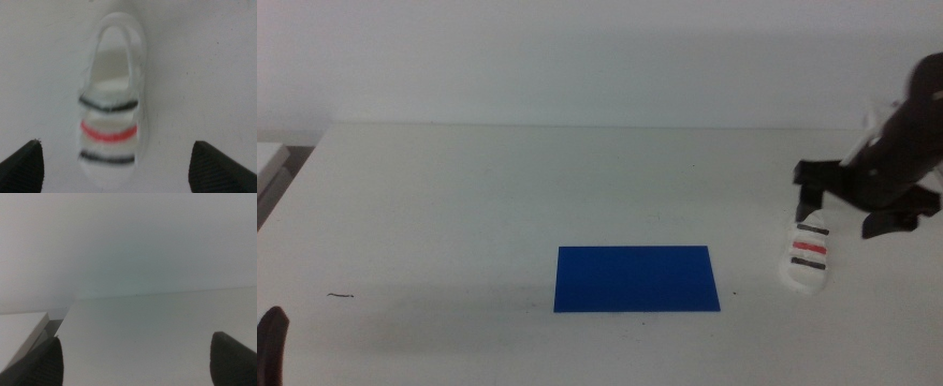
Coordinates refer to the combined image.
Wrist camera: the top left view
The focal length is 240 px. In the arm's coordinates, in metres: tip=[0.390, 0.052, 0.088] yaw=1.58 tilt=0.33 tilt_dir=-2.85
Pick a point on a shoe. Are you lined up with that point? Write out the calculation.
Shoe: at (112, 107)
Where the gripper would land: (117, 143)
Error right in the picture ≈ -0.004 m
Error up in the picture ≈ 0.022 m
Picture right, in the arm's axes = (cos(yaw), sin(yaw)) = (cos(1.58), sin(1.58)) = (-0.009, 1.000)
Picture up, in the arm's axes = (-sin(yaw), cos(yaw)) = (-1.000, -0.009)
Move = error right × picture right + error up × picture up = -0.004 × (-0.009, 1.000) + 0.022 × (-1.000, -0.009) = (-0.022, -0.004) m
Goal = tip + move = (0.390, 0.052) + (-0.022, -0.004) = (0.368, 0.048) m
Length of the move = √((-0.022)² + (-0.004)²) = 0.022 m
Lined up (within 0.02 m)? 0.022 ≥ 0.02, so no
